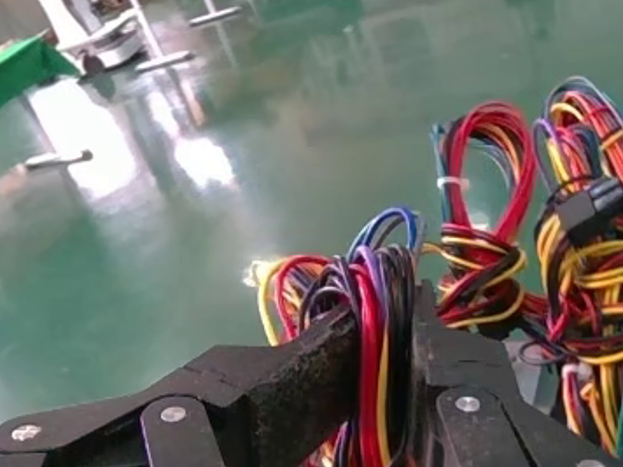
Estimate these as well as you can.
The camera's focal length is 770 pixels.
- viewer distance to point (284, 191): 3.06 metres
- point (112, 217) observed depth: 3.41 metres
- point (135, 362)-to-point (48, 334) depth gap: 0.36 metres
